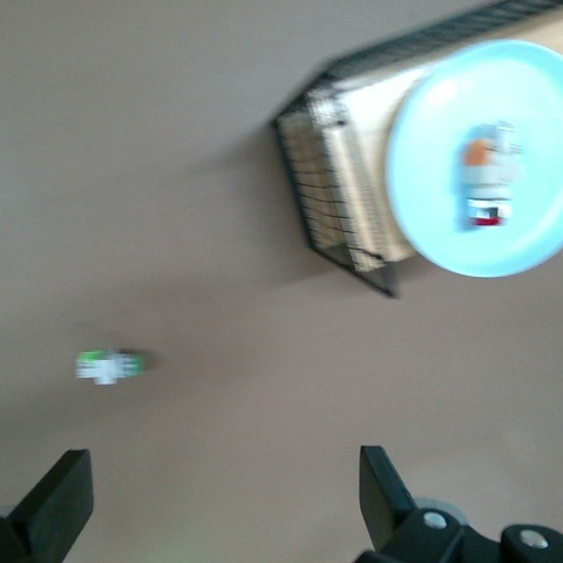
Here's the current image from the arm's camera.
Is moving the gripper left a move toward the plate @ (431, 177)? no
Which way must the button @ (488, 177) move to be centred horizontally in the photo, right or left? left
